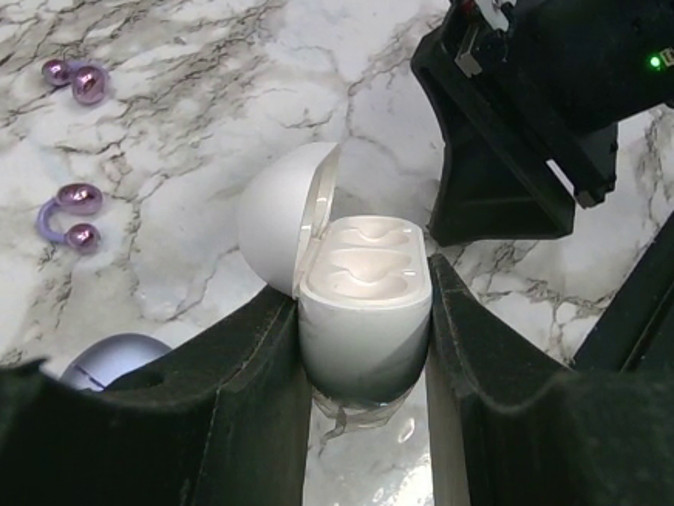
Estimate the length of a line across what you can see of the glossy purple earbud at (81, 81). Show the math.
Actual span ~ 3.1 cm
Edges: (42, 75), (107, 86)
Span in pixels = sqrt((107 - 42)**2 + (86 - 75)**2) = 66 px
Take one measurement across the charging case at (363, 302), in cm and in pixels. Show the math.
Actual span ~ 4.6 cm
Edges: (286, 157), (409, 387)
Span in pixels = sqrt((409 - 286)**2 + (387 - 157)**2) = 261 px
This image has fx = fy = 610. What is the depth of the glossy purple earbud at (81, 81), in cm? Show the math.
Depth = focal length * actual span / span in pixels = 610 * 3.1 / 66 = 28.7 cm
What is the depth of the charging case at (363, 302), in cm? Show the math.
Depth = focal length * actual span / span in pixels = 610 * 4.6 / 261 = 10.8 cm
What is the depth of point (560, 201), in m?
0.253
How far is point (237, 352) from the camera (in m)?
0.087
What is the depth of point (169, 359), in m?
0.085
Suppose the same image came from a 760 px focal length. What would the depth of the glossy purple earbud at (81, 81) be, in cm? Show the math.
Depth = focal length * actual span / span in pixels = 760 * 3.1 / 66 = 35.7 cm
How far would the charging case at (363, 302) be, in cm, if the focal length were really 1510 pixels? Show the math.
Depth = focal length * actual span / span in pixels = 1510 * 4.6 / 261 = 26.6 cm
